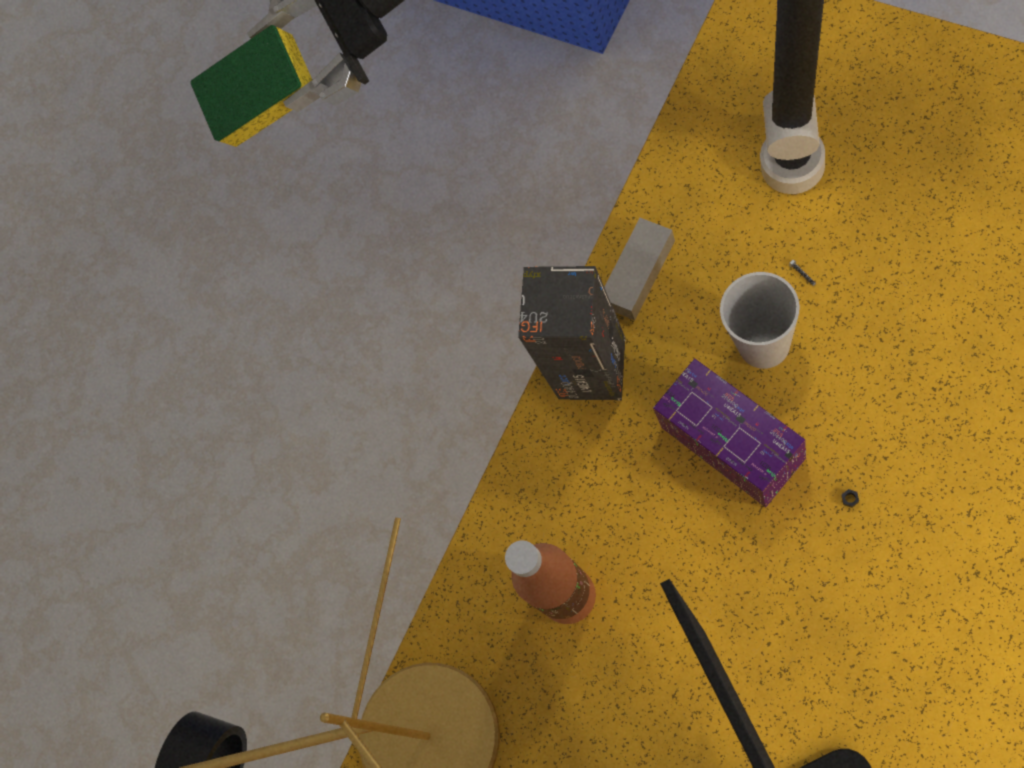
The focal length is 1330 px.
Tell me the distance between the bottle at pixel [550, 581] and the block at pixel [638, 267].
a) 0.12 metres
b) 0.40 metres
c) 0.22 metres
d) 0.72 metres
b)
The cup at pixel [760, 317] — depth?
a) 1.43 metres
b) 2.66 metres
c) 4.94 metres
a)
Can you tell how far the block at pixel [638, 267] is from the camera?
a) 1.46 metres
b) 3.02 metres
a)
